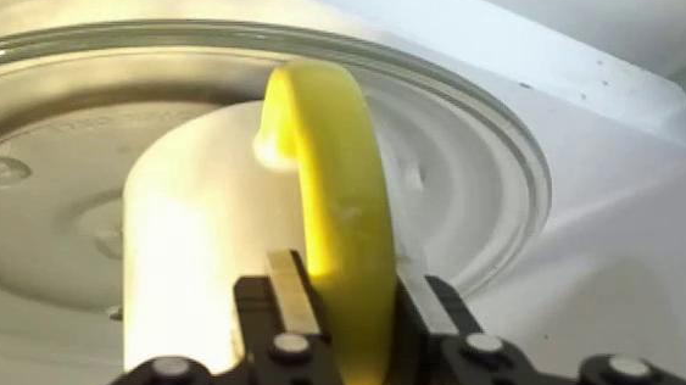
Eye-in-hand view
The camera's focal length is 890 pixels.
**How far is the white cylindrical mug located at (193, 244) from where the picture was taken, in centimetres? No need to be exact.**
19 centimetres.

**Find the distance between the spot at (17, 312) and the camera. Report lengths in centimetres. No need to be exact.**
36 centimetres.

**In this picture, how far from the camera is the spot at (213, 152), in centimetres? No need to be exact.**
21 centimetres.

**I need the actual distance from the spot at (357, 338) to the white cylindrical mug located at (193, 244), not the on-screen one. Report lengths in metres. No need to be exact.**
0.05 metres.

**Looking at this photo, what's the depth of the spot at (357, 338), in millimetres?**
154 millimetres.

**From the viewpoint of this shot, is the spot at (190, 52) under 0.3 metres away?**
Yep.

